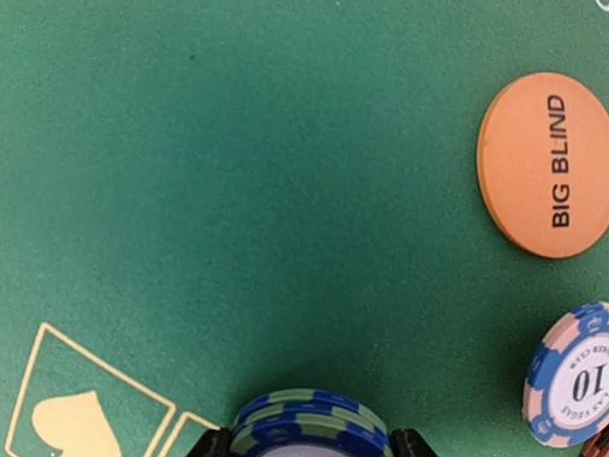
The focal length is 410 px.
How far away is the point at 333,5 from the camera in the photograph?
8.8 cm

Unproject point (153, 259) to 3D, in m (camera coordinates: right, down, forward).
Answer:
(-0.035, 0.007, 0.092)

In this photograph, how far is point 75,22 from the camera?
85 mm

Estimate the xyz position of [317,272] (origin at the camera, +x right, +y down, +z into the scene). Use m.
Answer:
(0.003, 0.010, 0.094)

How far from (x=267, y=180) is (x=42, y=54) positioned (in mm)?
70

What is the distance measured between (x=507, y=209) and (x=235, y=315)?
0.232 ft

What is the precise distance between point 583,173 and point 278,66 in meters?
0.084

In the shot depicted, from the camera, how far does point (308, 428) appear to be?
7.8cm

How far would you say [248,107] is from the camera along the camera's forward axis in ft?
0.294

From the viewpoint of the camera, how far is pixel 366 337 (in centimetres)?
9.6

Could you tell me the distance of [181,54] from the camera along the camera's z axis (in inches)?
3.45

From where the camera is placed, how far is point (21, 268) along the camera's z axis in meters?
0.090

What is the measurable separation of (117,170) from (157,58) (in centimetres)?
2.8

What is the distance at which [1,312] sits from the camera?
0.297 feet

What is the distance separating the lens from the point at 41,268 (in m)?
0.090

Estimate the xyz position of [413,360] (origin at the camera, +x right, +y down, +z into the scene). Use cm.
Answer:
(2.7, 3.3, 9.7)

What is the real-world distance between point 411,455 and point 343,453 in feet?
0.048

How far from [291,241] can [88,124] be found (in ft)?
0.188
